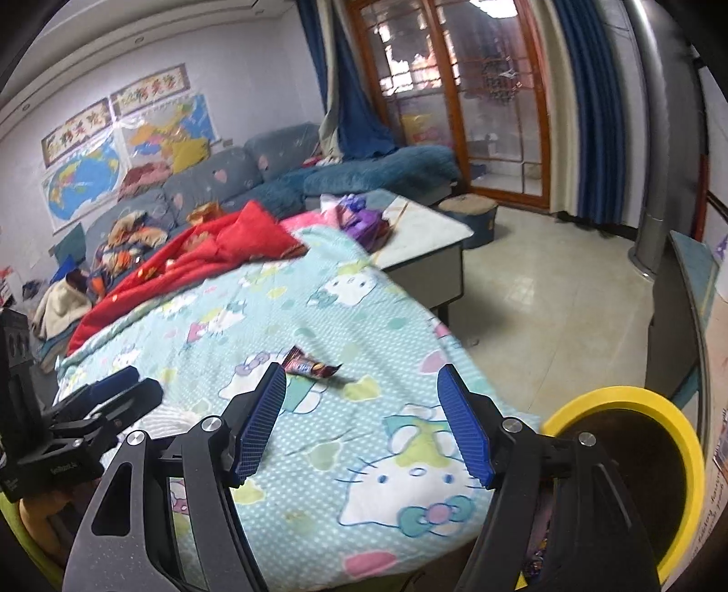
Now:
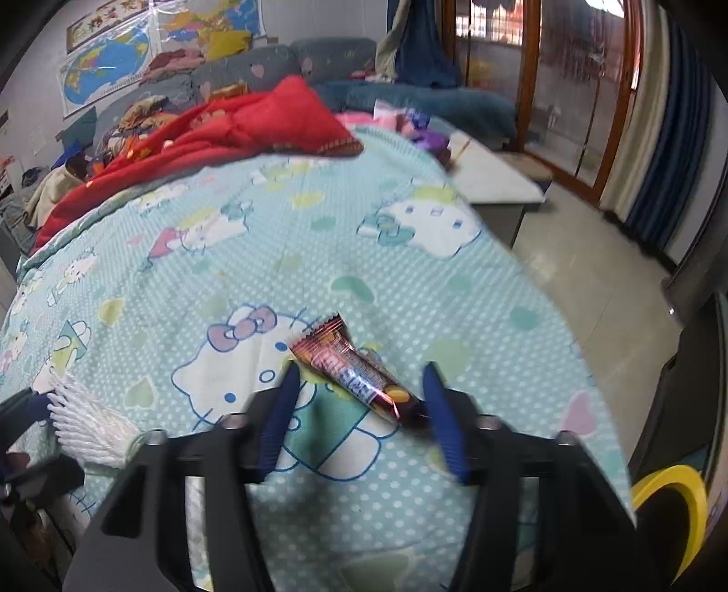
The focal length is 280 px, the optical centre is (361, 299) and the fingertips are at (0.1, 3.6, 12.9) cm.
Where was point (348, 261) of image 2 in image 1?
[302, 320]
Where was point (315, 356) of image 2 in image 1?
[287, 364]
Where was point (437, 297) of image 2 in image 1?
[346, 326]
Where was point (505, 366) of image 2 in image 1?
[383, 348]
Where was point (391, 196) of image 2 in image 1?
[325, 278]
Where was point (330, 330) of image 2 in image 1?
[293, 353]
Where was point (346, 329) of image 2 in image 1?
[301, 350]
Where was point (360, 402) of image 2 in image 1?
[311, 380]
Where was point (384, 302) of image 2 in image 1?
[321, 336]
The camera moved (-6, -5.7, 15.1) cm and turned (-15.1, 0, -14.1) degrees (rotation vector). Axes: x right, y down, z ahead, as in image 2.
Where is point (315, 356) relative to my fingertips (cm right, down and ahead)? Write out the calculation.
Match in image 1: (287, 364)
Lens distortion: small
With the camera's turn undone = (287, 364) rotated by (15.1, 0, 14.1) degrees = (284, 270)
Parallax in y = 270 − 356 = -86 px
Pixels from centre = 270 − 299 = -29 px
Depth = (focal length × move down − pixels from centre × move ahead) / parallax = (280 × (-5.7) − (-29) × 15.1) / (-86) = (-1596 − (-437.9)) / (-86) = -1158.1 / (-86) = 13.5 cm
Right of the camera = (x − centre x) × depth / focal length = (315 − 361) × 13.5 / 280 = -2.2 cm
Down from the camera = (y − centre y) × depth / focal length = (356 − 299) × 13.5 / 280 = 2.7 cm
From the fingertips = (right, down, depth) − fingertips = (-2.2, 2.7, 13.5) − (0.1, 3.6, 12.9) = (-2.3, -0.9, 0.6) cm
Would closing now pinch that exact spot? maybe
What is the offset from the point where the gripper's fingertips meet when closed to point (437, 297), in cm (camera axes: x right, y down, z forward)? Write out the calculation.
Match in image 1: (346, 326)
Lens distortion: small
With the camera's turn undone = (346, 326) rotated by (15.1, 0, 14.1) degrees = (349, 248)
Parallax in x = 349 − 437 = -88 px
Pixels from centre = 349 − 361 = -12 px
Depth = (focal length × move right − pixels from centre × move ahead) / parallax = (280 × (-6) − (-12) × 15.1) / (-88) = (-1680 − (-181.2)) / (-88) = -1498.8 / (-88) = 17.0 cm
Right of the camera = (x − centre x) × depth / focal length = (437 − 361) × 17.0 / 280 = 4.6 cm
Down from the camera = (y − centre y) × depth / focal length = (297 − 299) × 17.0 / 280 = -0.1 cm
From the fingertips = (right, down, depth) − fingertips = (4.6, -0.1, 17.0) − (0.1, 3.6, 12.9) = (4.5, -3.7, 4.1) cm
Would closing now pinch that exact spot? no
